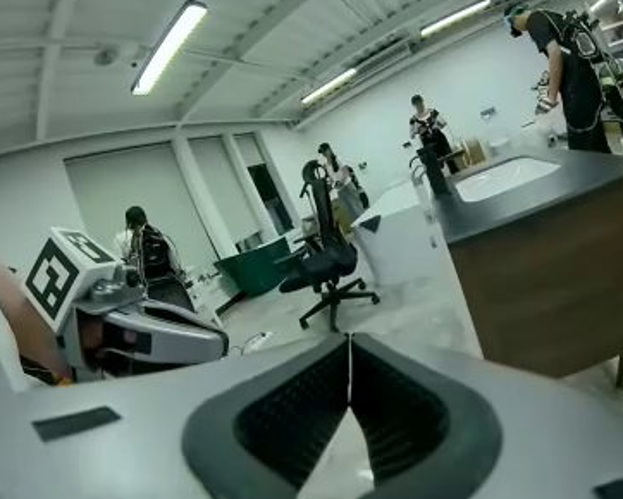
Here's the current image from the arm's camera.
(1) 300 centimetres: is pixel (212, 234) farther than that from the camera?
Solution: Yep.
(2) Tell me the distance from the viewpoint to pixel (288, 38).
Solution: About 259.6 centimetres from the camera.
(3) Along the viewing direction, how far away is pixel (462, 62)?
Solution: I'd estimate 327.1 centimetres.
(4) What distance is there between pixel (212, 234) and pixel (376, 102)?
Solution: It comes to 369.7 centimetres.
